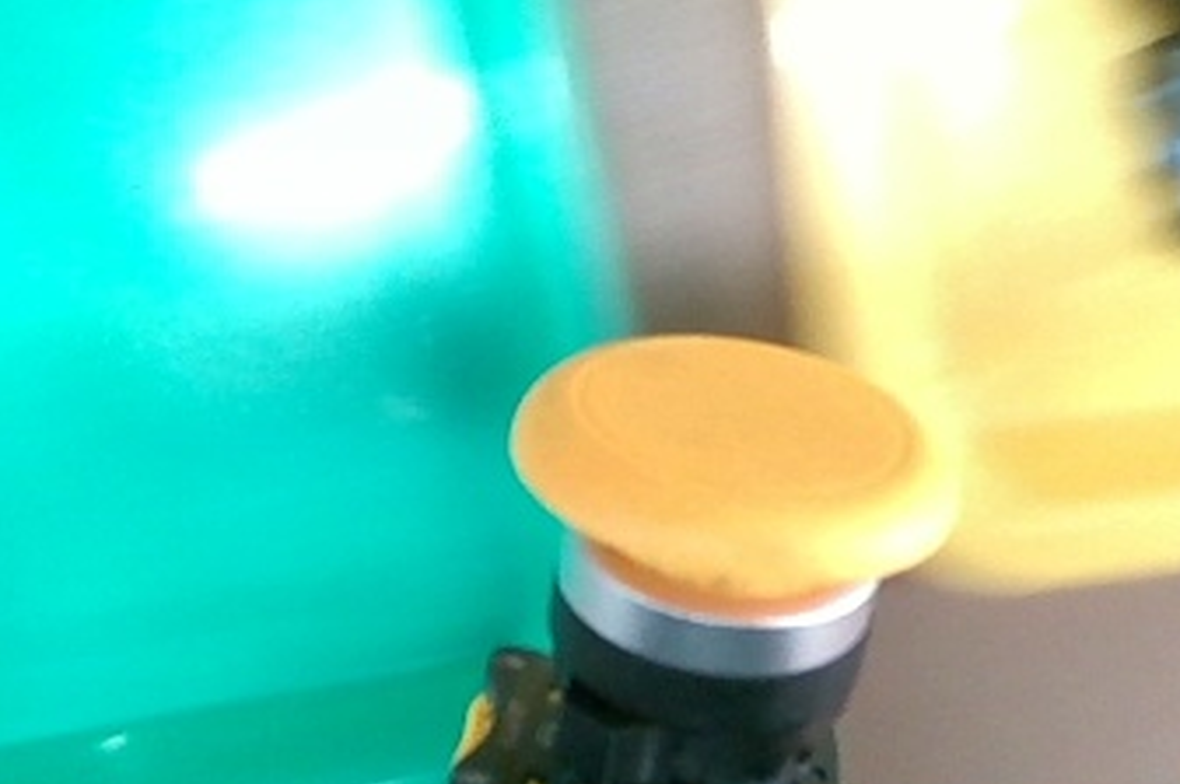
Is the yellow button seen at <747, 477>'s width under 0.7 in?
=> No.
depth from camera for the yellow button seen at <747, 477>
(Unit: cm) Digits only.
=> 12.9
